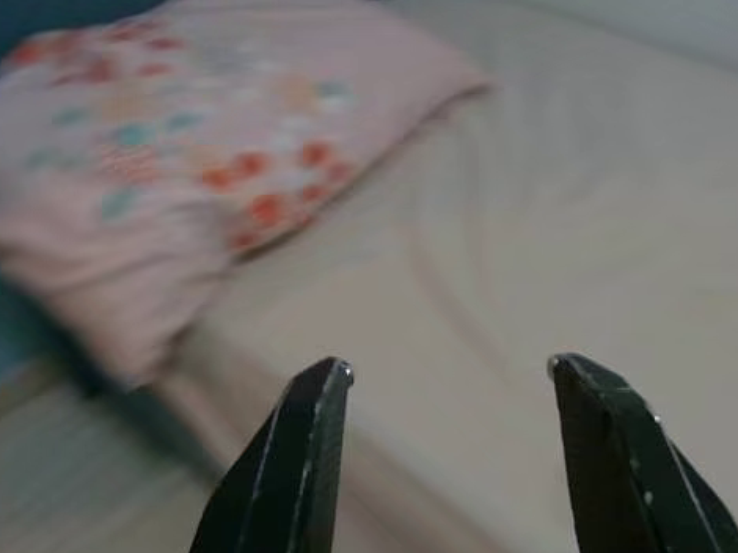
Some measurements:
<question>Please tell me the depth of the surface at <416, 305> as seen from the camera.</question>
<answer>Somewhere near 0.62 meters.</answer>
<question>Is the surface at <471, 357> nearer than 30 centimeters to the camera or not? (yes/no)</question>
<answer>No</answer>
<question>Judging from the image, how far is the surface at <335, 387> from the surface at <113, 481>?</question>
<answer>About 1.00 meters, straight-line.</answer>
